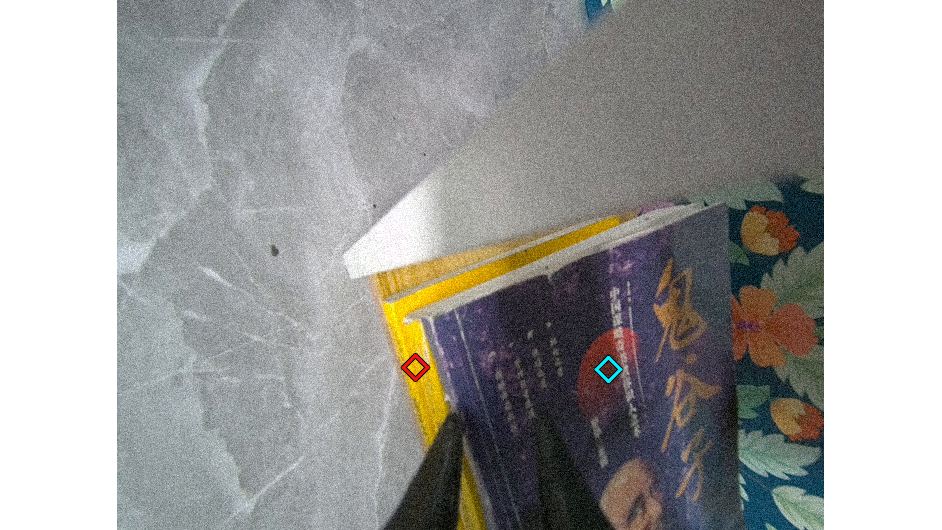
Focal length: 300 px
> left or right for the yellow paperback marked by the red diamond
left
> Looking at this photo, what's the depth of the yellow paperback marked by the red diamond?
0.11 meters
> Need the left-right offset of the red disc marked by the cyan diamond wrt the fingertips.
right: 0.05 meters
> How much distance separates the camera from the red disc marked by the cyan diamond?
0.12 meters
